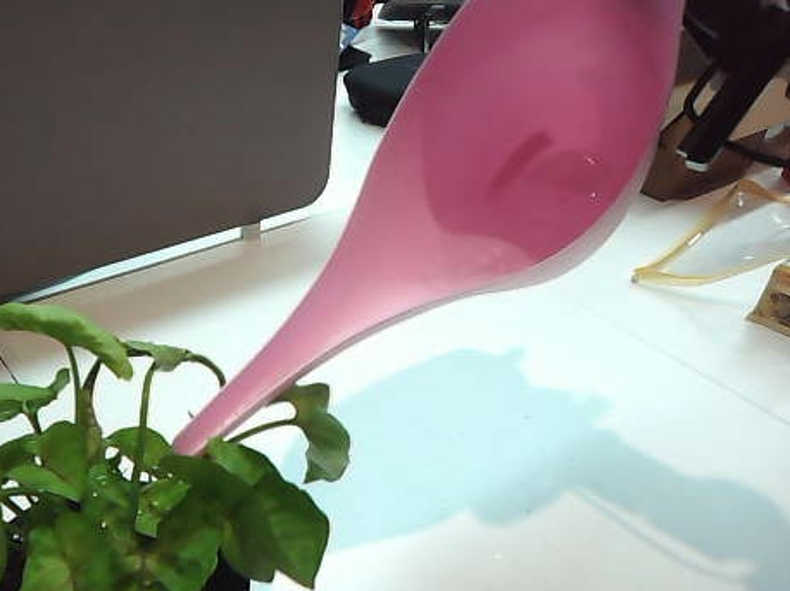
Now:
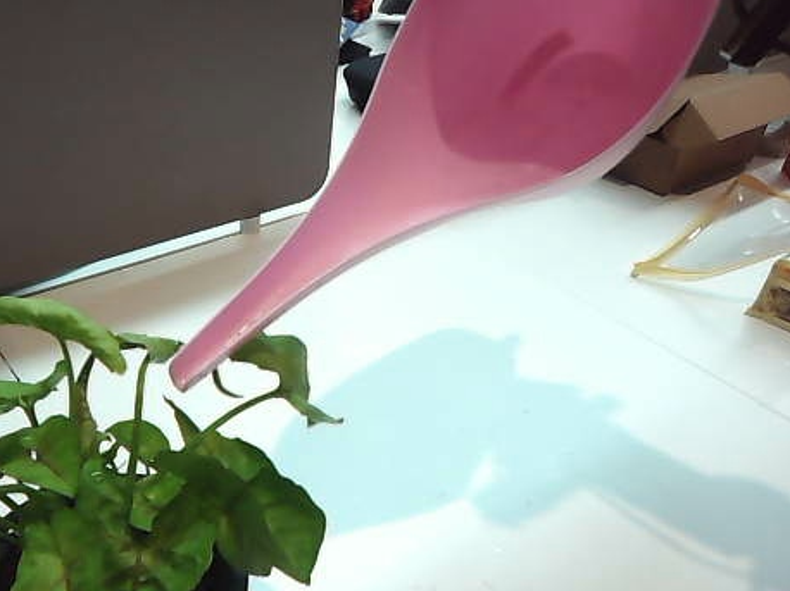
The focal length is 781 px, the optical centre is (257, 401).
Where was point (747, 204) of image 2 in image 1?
[748, 208]
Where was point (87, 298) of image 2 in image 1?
[93, 303]
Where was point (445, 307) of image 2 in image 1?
[446, 314]
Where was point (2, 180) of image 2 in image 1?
[6, 187]
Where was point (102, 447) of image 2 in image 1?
[108, 452]
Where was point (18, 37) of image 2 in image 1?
[22, 46]
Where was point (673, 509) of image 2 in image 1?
[673, 514]
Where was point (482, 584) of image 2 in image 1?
[483, 590]
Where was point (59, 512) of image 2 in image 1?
[65, 516]
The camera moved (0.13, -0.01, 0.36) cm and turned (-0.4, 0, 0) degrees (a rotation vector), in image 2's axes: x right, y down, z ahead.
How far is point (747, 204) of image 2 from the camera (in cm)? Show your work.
Same point in image 1: (748, 208)
Lens distortion: small
With the camera's turn undone = (748, 208) rotated by (0.4, 0, 0) degrees = (749, 202)
Disparity in x = 749 - 747 = 2 px, too small to triangulate
Depth by eye ~ 95.5 cm
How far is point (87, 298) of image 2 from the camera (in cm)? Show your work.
Same point in image 1: (93, 303)
Lens distortion: small
With the camera's turn undone = (93, 303) rotated by (0.4, 0, 0) degrees = (93, 297)
Disparity in x = 93 - 87 = 6 px, too small to triangulate
Depth by eye ~ 78.8 cm
